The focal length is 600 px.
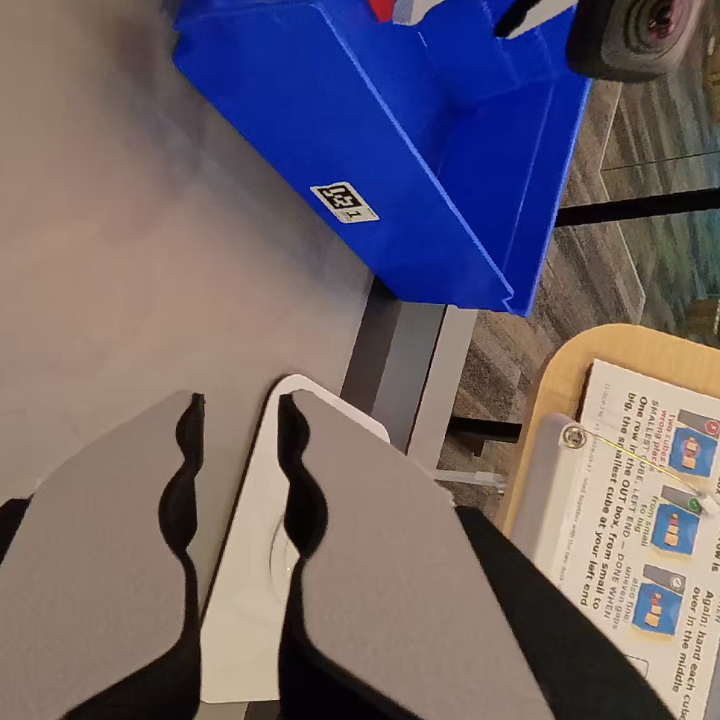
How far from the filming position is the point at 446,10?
50.3 cm

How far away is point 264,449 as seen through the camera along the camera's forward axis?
388 millimetres

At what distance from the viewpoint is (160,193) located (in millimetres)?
319

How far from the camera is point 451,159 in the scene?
0.564 metres

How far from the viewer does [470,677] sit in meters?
0.068

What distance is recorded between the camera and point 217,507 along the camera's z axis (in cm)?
35.7

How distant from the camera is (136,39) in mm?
306

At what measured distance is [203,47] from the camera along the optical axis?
0.305 metres
